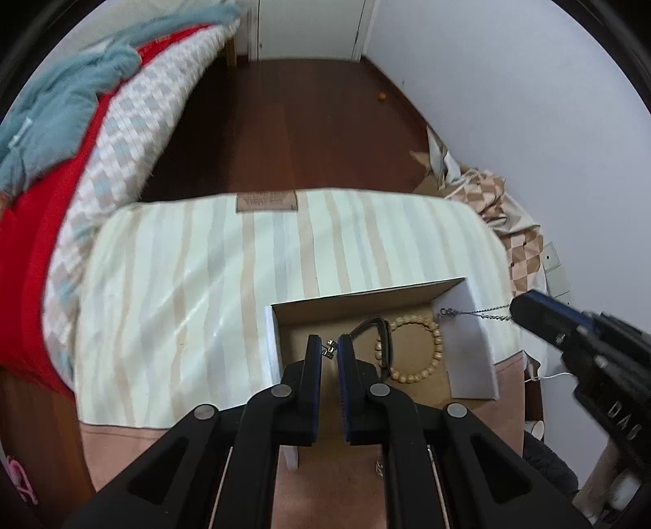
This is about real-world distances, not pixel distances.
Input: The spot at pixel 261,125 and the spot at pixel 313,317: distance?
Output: 112.0 centimetres
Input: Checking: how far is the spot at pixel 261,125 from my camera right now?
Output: 99.7 centimetres
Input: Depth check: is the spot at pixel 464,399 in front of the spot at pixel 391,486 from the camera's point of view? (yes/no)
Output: no
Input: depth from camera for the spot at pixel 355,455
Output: 19.4 centimetres
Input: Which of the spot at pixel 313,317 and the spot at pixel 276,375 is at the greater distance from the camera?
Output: the spot at pixel 313,317
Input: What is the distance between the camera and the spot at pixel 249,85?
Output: 116.4 centimetres
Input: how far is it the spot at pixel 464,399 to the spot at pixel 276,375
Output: 19.2 centimetres
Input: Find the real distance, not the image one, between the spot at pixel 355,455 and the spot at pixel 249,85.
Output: 174.5 centimetres
